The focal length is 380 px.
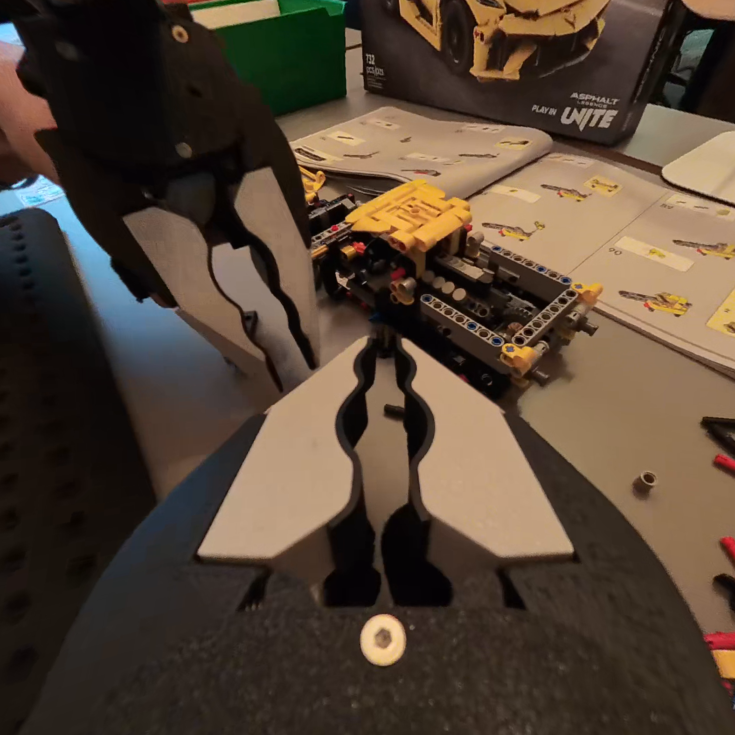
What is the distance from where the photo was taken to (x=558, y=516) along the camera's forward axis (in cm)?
6.7

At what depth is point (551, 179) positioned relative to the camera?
0.354m

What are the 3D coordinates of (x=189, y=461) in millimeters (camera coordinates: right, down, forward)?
(-94, 51, 208)

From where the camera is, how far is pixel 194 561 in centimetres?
6.4

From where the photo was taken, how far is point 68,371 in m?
0.236

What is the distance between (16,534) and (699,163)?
0.589 m

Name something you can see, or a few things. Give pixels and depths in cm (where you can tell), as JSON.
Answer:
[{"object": "black perforated mat", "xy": [15, 369], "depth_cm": 24.0}, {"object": "green bin", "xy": [291, 45], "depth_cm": 51.2}, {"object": "car", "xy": [427, 248]}, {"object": "open instruction booklet", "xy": [645, 248], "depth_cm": 28.4}]

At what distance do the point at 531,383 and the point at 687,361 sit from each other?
96mm

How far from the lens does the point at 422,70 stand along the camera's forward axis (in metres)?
0.512

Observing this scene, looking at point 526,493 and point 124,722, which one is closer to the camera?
point 124,722

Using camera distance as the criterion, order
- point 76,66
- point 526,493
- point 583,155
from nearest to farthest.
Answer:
point 526,493 → point 76,66 → point 583,155

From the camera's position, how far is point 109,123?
153 millimetres

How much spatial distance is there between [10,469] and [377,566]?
0.184 meters

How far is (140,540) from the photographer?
0.068 metres

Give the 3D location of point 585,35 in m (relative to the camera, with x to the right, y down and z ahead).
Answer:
(0.218, -0.328, 0.371)

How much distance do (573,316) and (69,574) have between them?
0.262 meters

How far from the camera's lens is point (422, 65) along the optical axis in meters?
0.508
